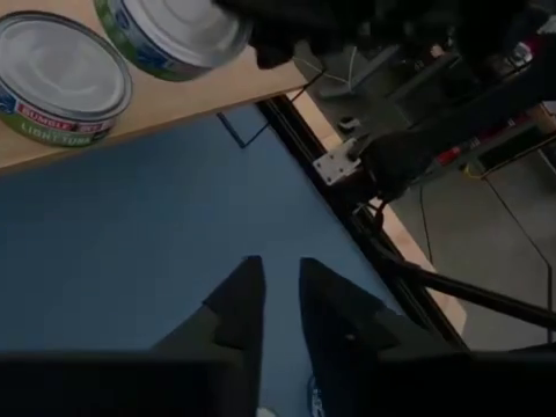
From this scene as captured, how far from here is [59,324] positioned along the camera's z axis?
0.317 metres

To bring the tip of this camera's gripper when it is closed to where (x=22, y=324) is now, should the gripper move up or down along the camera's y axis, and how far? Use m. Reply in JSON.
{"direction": "down", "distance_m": 0.079}

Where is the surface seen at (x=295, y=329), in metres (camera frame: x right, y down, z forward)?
(0.022, 0.157, 0.488)

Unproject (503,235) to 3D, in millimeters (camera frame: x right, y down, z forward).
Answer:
(2170, 266, 3768)

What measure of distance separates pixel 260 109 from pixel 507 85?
1.216 ft

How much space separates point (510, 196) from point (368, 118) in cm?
239.4

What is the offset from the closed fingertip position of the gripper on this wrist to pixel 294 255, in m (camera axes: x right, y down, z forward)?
(0.021, 0.049, 0.442)

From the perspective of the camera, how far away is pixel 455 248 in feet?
9.879

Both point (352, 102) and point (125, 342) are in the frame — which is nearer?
point (125, 342)

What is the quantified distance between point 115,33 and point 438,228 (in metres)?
3.108

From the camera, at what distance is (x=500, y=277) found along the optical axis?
326.1 centimetres

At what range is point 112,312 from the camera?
1.153ft

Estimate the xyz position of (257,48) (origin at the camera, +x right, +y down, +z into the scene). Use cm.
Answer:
(-1.5, -11.5, 26.9)

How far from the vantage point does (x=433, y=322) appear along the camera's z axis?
2.208ft

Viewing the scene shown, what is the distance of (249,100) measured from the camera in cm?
40.7

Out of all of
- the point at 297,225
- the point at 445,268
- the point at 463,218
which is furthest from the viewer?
the point at 463,218

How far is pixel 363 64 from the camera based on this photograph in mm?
3329

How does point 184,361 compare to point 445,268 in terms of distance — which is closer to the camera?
point 184,361

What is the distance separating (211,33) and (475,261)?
337.3 cm

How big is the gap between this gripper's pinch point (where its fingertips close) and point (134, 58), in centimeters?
16.1

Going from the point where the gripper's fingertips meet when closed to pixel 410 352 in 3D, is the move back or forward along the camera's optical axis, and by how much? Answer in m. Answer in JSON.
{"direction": "back", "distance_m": 0.051}

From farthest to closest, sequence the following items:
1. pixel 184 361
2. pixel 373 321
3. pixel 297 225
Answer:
pixel 297 225 → pixel 373 321 → pixel 184 361

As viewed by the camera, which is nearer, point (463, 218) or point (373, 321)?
point (373, 321)

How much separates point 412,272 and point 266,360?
12.62 inches

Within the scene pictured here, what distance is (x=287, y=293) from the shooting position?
20.02 inches

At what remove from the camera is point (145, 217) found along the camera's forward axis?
0.423m

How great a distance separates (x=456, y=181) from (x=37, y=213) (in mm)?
3874
